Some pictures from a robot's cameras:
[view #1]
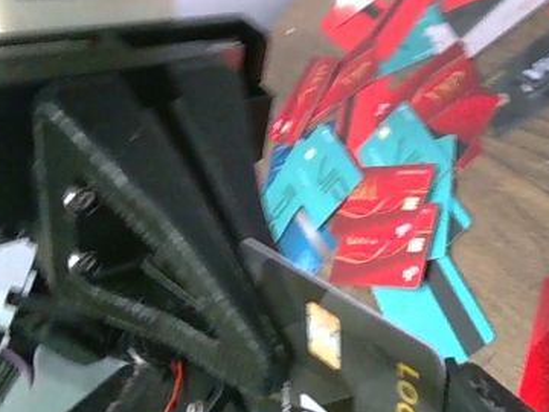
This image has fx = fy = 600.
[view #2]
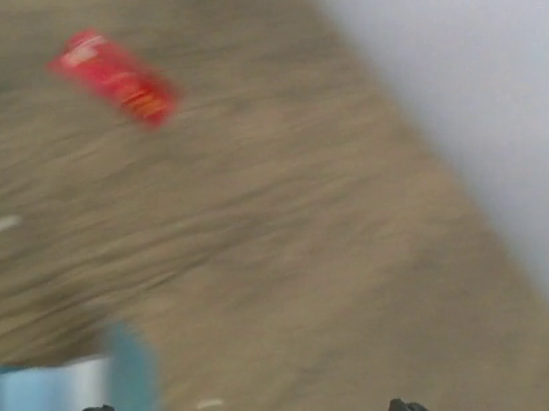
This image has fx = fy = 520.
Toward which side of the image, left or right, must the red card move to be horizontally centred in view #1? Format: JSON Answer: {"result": "left"}
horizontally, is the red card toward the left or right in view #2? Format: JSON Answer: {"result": "left"}
